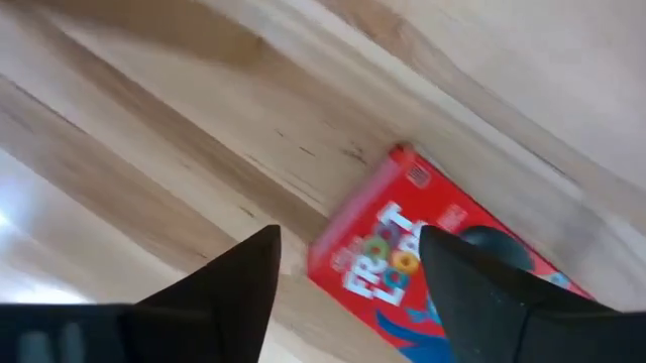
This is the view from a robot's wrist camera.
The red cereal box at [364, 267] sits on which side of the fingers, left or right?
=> right
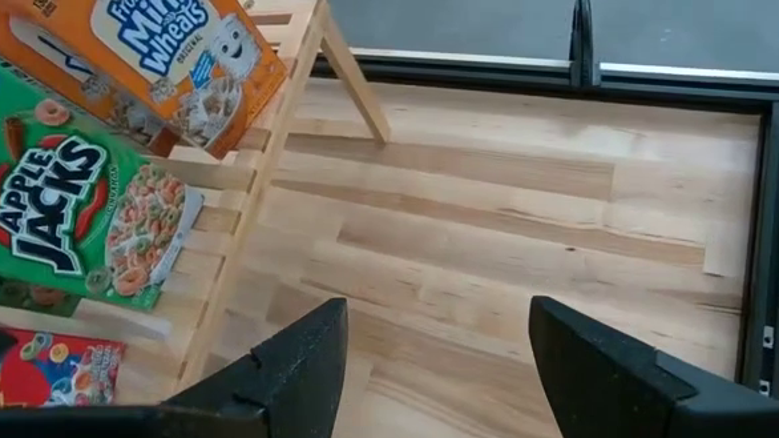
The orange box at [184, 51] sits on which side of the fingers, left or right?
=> left
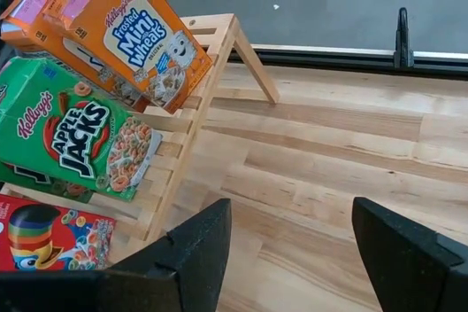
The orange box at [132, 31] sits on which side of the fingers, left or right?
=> left
